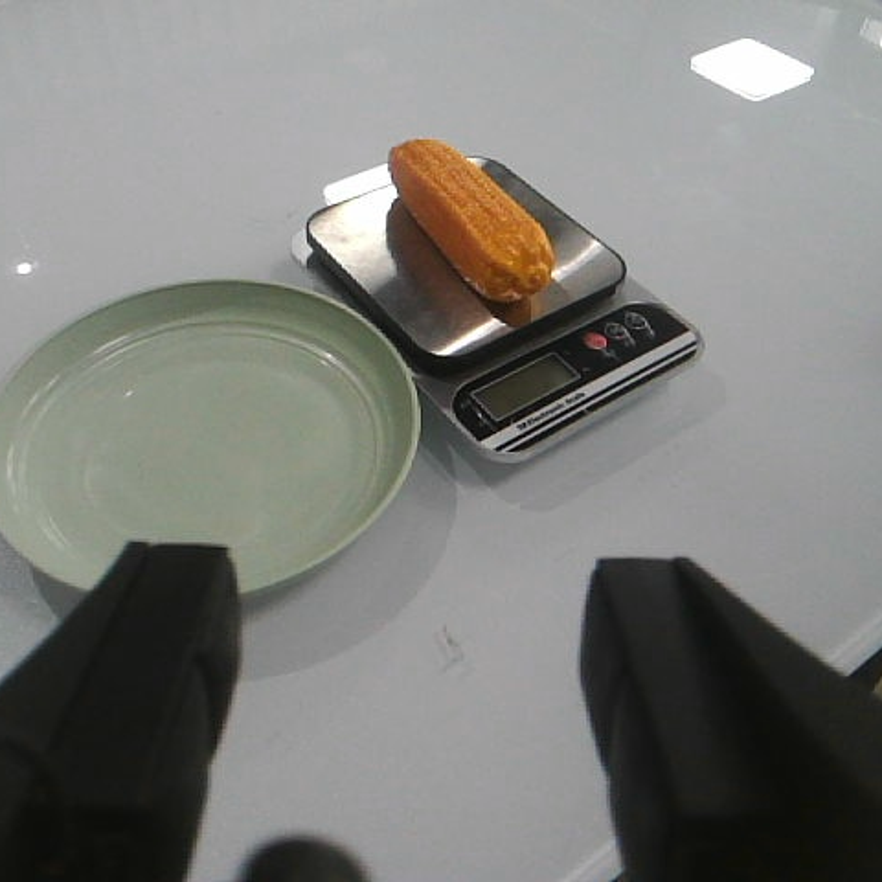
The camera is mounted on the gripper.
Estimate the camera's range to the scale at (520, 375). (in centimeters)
44.3 cm
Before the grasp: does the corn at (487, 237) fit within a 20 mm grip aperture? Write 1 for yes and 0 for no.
0
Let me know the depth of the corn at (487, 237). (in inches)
17.1 in
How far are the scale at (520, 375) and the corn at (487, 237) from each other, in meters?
0.069 m
